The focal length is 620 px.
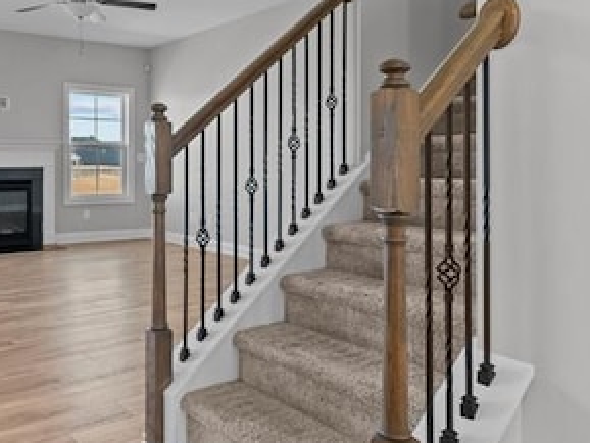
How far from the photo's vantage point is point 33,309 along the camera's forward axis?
4.19 meters

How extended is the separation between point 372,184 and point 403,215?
89 millimetres

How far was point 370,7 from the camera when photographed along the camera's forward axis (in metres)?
2.92

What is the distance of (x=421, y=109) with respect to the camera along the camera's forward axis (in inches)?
53.4

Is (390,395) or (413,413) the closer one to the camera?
(390,395)

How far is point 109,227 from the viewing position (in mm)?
7766

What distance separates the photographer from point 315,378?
80.6 inches

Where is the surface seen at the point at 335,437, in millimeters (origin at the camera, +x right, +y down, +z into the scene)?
(105, 629, 1953)

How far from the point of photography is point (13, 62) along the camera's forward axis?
6.77 m

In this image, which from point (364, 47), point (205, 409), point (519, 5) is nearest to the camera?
point (519, 5)

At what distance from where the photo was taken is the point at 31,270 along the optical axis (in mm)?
5599

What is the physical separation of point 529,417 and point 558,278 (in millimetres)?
360

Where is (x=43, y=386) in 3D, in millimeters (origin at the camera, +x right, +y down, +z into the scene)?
(-1150, 749, 2790)

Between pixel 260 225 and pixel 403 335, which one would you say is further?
pixel 260 225

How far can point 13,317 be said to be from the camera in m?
3.97

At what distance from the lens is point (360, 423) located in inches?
76.4

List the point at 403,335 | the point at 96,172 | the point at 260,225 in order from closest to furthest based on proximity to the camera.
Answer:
the point at 403,335
the point at 260,225
the point at 96,172

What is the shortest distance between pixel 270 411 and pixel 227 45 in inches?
211

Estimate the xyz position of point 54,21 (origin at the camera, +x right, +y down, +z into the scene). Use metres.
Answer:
(-2.61, -2.17, 6.28)

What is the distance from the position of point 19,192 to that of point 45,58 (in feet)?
5.42

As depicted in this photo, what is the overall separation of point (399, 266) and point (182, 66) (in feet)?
21.6

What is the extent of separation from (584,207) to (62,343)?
2.79 metres
